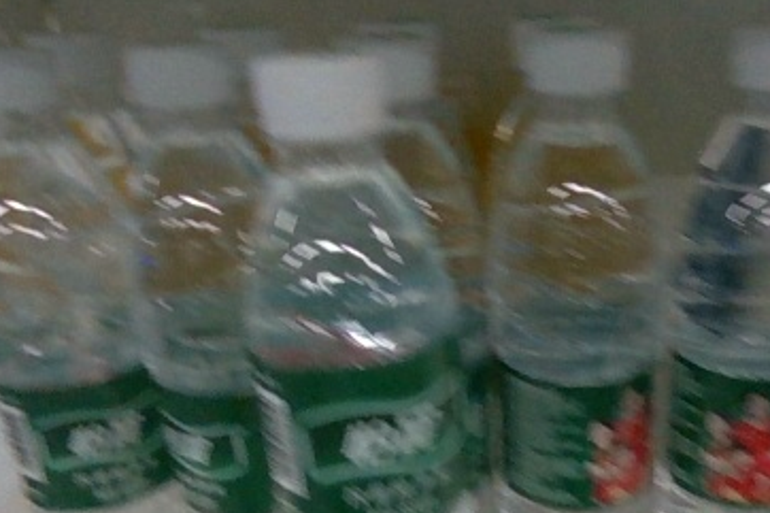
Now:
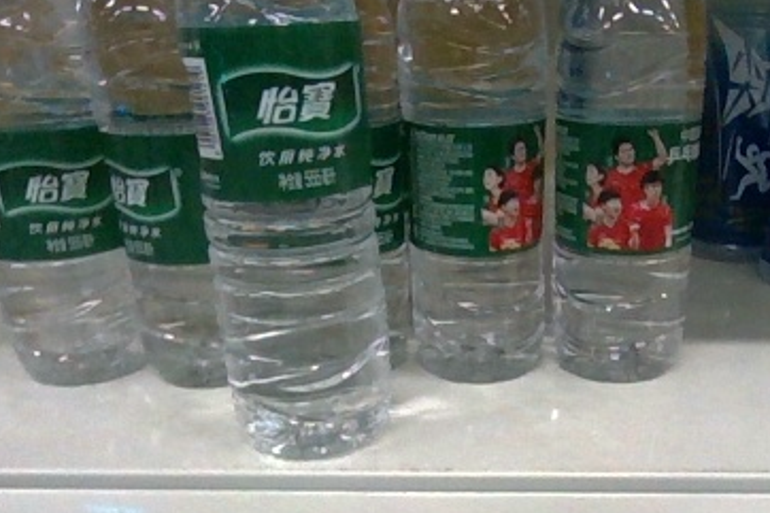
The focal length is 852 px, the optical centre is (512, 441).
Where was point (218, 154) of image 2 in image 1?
[301, 490]
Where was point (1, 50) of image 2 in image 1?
[42, 303]
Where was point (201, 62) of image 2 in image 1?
[279, 400]
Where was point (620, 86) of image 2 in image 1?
[754, 332]
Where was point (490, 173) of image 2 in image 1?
[598, 426]
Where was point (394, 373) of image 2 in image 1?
out of view
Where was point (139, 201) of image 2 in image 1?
[197, 457]
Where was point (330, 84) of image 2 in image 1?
[434, 412]
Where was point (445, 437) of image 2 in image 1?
out of view
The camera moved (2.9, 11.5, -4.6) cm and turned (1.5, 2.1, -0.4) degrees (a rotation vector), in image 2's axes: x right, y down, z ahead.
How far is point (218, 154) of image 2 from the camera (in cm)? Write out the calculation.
In image 1: (301, 490)
Lens distortion: small
With the camera's turn undone = (301, 490) rotated by (-1.5, -2.1, 0.4) degrees = (267, 511)
Disparity in y = 511 - 154 = 357 px
Pixels from centre = 511 - 441 = 70 px
Depth = (focal length × move down - pixels from centre × move ahead) / disparity = (852 × 11.5 - 70 × (-4.6)) / 357 = (9798 - (-322)) / 357 = 10120 / 357 = 28.3 cm
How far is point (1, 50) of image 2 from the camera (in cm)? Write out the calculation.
In image 1: (42, 303)
Lens distortion: small
With the camera's turn undone = (42, 303) rotated by (-1.5, -2.1, 0.4) degrees = (3, 320)
Disparity in y = 320 - 50 = 270 px
Pixels from centre = 320 - 441 = -121 px
Depth = (focal length × move down - pixels from centre × move ahead) / disparity = (852 × 11.5 - (-121) × (-4.6)) / 270 = (9798 - 556.6) / 270 = 9241.4 / 270 = 34.2 cm
